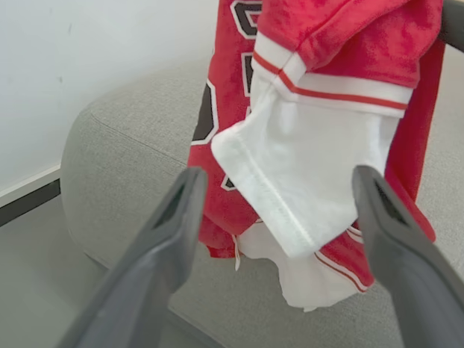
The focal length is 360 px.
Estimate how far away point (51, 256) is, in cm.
65.8
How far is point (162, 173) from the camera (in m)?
0.431
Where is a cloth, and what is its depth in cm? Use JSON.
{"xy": [318, 103], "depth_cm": 19.5}
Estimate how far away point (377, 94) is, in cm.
19.2
